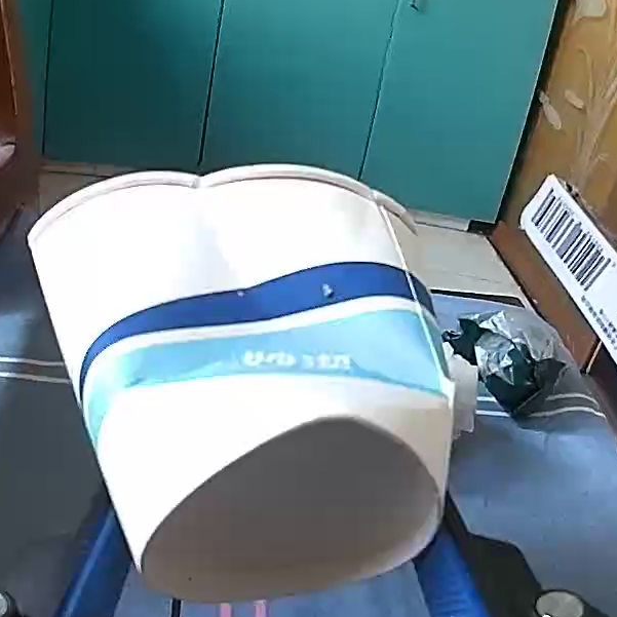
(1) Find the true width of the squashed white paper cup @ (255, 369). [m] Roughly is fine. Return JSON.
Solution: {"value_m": 0.06}
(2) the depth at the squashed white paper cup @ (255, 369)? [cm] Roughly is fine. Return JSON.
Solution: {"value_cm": 9}
